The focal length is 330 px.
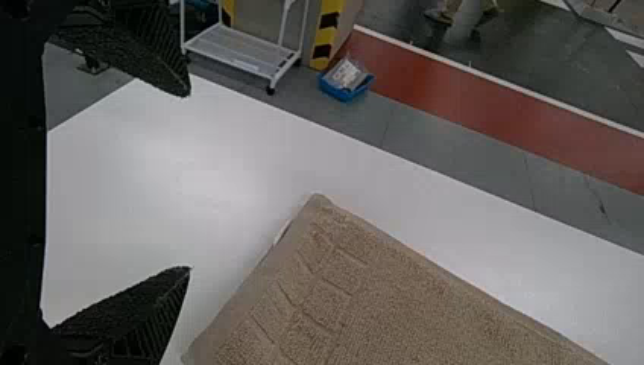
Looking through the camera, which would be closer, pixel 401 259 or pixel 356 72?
pixel 401 259

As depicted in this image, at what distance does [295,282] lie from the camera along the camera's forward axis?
0.782 ft

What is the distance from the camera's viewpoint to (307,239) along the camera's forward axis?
0.262 meters

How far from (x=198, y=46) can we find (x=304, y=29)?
60.8 centimetres

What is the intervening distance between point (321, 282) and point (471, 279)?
0.436ft

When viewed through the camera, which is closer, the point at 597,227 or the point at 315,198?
the point at 315,198

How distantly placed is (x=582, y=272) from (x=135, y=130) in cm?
44.3

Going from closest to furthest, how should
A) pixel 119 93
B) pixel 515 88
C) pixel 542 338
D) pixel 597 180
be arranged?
pixel 542 338 < pixel 119 93 < pixel 597 180 < pixel 515 88

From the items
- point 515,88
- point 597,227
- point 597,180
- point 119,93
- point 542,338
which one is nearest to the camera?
point 542,338

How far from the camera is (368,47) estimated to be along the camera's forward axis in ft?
8.267

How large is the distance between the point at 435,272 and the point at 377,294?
5.7 centimetres

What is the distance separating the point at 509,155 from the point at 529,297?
1898mm

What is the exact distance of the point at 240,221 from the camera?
26.6 cm

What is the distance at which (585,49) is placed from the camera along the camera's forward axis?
3899 mm

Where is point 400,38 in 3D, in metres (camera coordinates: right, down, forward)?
(0.668, -1.219, 2.807)

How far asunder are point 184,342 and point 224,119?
0.216 m

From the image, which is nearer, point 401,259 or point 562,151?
point 401,259

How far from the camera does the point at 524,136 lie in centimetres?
213.9

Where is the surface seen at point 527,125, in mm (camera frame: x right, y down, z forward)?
(1416, -383, 2248)

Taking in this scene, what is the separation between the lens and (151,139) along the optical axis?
30.0 cm

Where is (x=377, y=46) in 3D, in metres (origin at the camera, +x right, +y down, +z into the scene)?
(0.434, -1.058, 2.576)

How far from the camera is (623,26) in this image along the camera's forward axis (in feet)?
16.738

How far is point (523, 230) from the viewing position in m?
0.332
